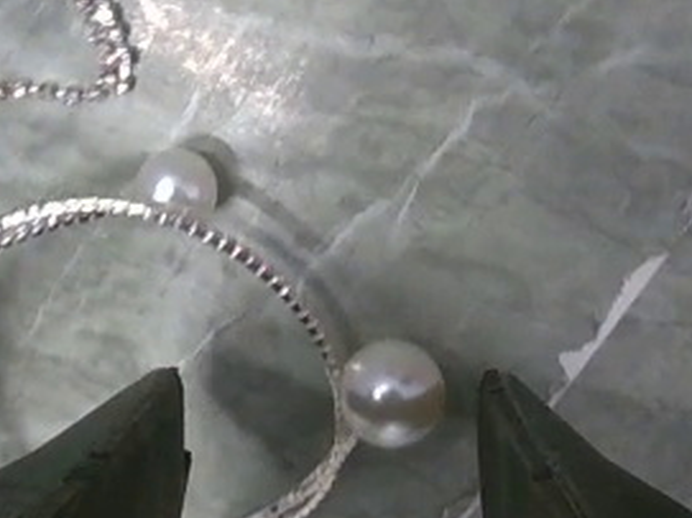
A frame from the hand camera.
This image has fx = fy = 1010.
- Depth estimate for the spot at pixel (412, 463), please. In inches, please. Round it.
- 6 inches
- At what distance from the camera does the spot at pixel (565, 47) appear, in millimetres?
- 132 millimetres
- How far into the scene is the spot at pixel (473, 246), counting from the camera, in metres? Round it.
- 0.14 metres
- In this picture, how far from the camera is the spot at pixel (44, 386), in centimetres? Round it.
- 17 centimetres
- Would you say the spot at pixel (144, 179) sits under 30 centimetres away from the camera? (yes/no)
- yes
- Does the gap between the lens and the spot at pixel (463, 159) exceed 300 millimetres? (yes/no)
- no
